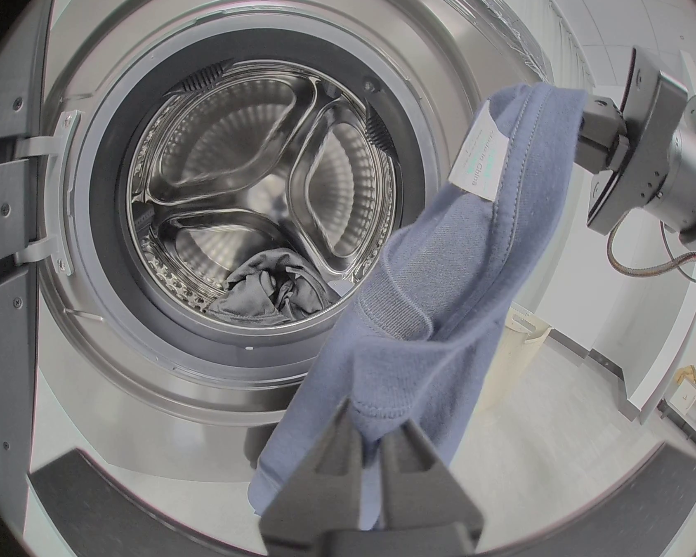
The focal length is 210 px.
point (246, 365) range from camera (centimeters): 20.2
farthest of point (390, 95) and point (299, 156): point (299, 156)
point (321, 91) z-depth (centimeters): 34.0
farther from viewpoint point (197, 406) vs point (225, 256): point (225, 256)
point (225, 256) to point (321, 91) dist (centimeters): 39.2
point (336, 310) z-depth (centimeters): 28.1
